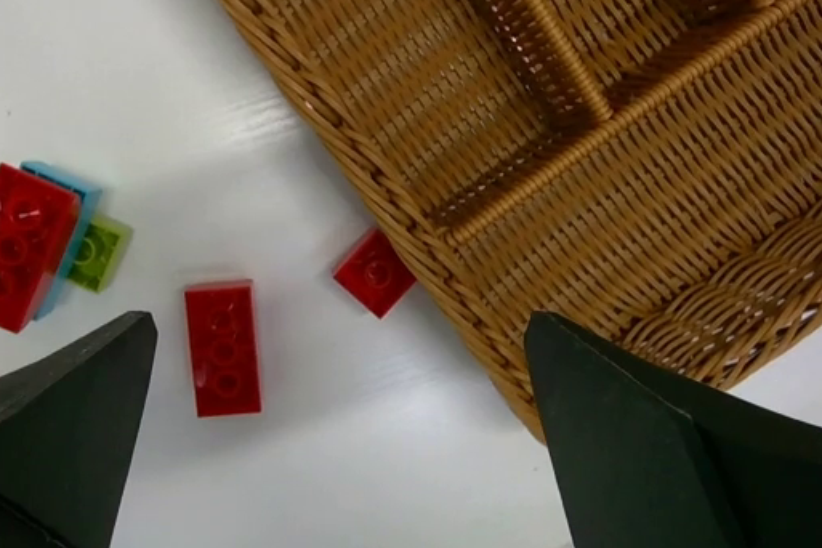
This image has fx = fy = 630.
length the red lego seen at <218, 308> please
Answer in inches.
2.6 in
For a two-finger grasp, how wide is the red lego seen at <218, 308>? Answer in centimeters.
3.1 cm
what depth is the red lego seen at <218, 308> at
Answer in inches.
11.9 in
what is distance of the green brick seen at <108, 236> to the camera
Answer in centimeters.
29.9 cm
